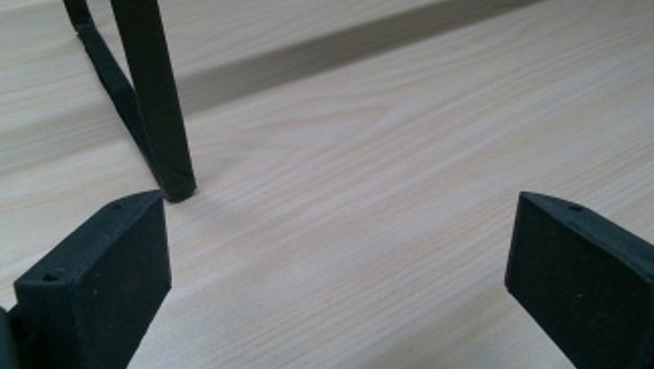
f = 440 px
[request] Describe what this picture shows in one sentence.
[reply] Two dark gripper fingers are held open above a pale wood-grain surface, with part of a thin black frame standing at the upper left.
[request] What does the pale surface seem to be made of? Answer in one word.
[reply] Wood
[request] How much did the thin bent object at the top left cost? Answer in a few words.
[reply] Can't tell from the photo
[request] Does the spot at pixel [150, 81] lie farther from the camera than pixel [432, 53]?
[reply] no
